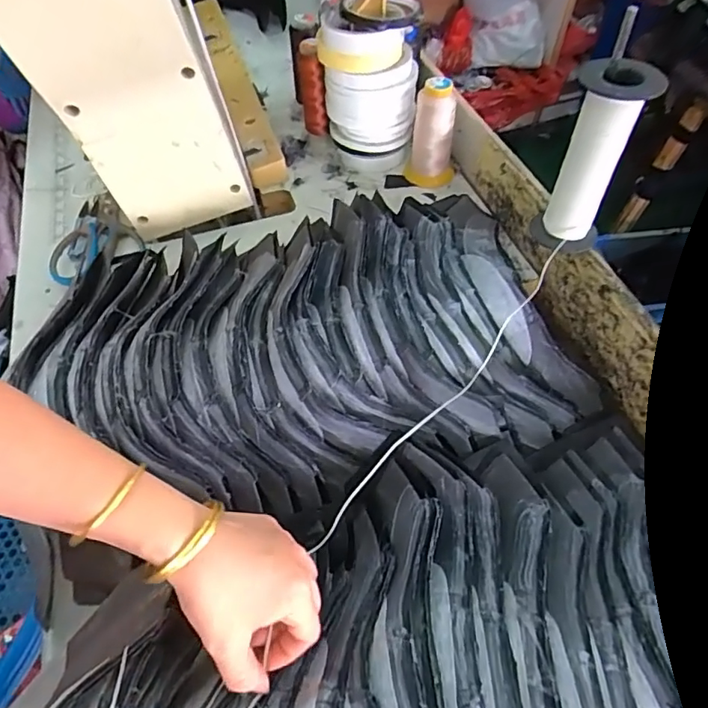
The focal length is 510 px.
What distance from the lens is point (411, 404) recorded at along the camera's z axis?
449mm

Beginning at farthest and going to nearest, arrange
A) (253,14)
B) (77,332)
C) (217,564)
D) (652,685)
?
(253,14), (77,332), (652,685), (217,564)

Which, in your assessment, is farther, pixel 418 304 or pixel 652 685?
pixel 418 304

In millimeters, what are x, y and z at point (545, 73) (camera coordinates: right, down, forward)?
(701, -1023, 1872)

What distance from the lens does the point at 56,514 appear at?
273 millimetres

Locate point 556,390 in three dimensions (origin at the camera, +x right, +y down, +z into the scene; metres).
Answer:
(0.195, 0.035, 0.495)

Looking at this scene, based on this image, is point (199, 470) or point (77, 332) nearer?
point (199, 470)

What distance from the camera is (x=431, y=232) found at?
1.720 feet

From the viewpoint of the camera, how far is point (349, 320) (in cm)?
46.3

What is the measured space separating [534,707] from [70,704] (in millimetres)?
275

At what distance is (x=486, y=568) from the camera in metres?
0.380

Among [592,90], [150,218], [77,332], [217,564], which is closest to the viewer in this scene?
[217,564]

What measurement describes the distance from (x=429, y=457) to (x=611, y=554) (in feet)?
0.500

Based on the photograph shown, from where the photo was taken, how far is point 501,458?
16.93 inches

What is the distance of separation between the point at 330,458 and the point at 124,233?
375 millimetres

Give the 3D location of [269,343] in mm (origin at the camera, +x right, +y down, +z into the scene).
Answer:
(-75, -10, 459)

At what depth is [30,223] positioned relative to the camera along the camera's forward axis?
629mm

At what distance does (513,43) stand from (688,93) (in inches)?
30.03

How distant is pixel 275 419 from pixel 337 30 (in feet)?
1.372

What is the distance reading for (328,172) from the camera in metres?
0.669

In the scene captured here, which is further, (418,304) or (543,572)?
(418,304)

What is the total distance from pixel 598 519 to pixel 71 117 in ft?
1.841

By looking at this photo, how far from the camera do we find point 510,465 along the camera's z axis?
42.6 cm
